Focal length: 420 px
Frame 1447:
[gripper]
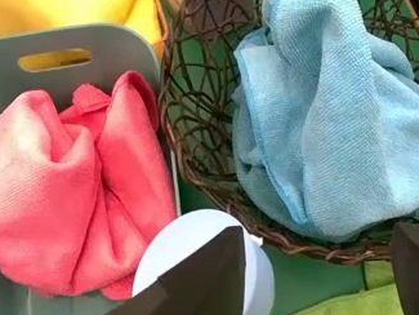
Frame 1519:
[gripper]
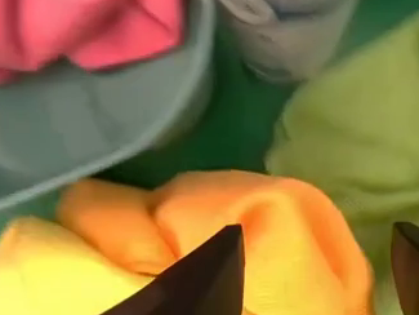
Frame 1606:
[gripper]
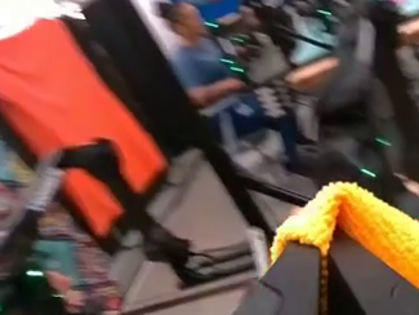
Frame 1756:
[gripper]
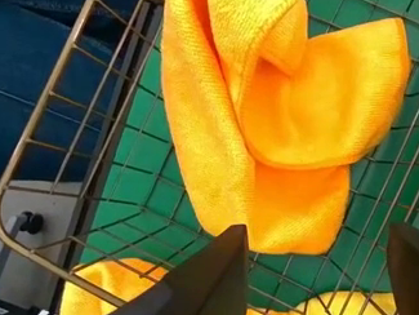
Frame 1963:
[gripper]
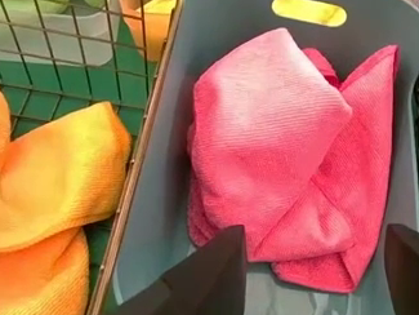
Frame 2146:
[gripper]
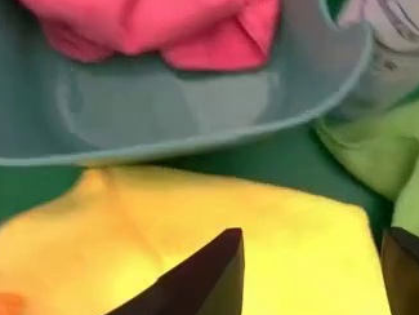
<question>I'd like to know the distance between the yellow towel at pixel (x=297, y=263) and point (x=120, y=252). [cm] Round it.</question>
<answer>10 cm.</answer>
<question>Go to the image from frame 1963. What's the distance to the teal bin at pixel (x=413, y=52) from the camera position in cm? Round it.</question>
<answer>31 cm.</answer>
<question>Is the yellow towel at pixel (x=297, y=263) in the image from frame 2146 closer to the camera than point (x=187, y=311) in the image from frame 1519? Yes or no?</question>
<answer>No.</answer>
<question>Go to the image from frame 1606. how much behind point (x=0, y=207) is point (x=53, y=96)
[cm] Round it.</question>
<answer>72 cm.</answer>
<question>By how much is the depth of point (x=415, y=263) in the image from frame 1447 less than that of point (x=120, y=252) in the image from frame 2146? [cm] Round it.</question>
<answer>17 cm.</answer>
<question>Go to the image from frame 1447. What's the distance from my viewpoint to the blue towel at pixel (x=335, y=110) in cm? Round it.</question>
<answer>24 cm.</answer>
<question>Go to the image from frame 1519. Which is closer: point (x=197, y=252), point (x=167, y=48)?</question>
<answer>Point (x=197, y=252).</answer>
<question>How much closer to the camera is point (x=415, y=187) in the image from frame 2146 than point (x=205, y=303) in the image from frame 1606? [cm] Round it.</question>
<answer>222 cm.</answer>
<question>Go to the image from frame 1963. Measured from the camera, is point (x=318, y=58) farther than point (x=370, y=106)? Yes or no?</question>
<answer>Yes.</answer>
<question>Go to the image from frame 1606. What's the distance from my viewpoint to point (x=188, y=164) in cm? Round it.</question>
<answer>447 cm.</answer>
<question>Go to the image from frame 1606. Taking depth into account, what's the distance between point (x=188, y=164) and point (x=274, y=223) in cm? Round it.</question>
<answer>361 cm.</answer>
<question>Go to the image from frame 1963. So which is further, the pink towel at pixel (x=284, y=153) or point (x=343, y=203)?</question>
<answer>Point (x=343, y=203).</answer>
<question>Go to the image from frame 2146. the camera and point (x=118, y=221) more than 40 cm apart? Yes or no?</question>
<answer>No.</answer>
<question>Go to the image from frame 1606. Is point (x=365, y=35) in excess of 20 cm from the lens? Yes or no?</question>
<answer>Yes.</answer>
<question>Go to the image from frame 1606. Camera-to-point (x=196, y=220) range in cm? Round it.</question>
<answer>346 cm.</answer>
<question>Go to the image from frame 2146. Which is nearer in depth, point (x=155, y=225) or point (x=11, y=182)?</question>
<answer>Point (x=155, y=225).</answer>
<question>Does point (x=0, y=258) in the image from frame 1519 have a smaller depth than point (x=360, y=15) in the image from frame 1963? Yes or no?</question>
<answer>Yes.</answer>
